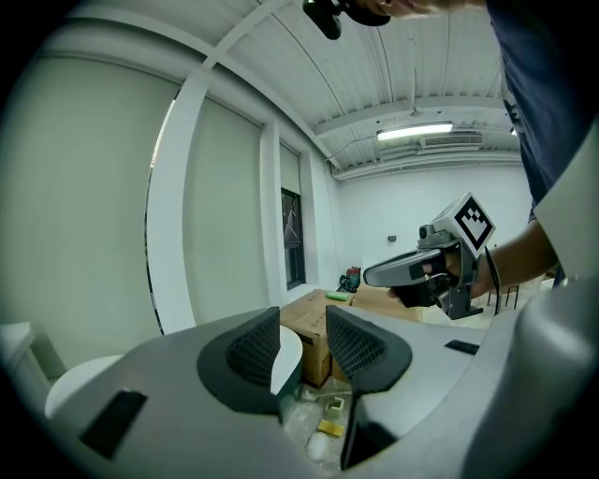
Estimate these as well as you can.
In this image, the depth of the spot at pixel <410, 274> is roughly 15 cm.
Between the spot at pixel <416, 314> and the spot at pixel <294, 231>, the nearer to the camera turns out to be the spot at pixel <416, 314>.
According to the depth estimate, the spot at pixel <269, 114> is 124 cm from the camera.
